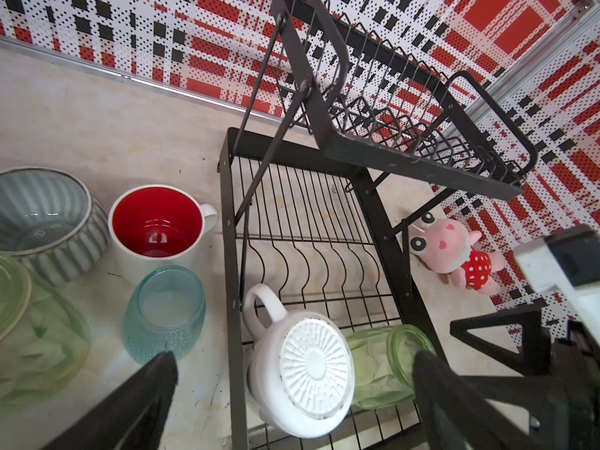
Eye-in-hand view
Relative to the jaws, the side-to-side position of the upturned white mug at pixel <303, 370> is 0.3 in to the right.
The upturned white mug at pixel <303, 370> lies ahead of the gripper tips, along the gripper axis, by 2.9 in.
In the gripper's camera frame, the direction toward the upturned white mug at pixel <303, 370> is down.
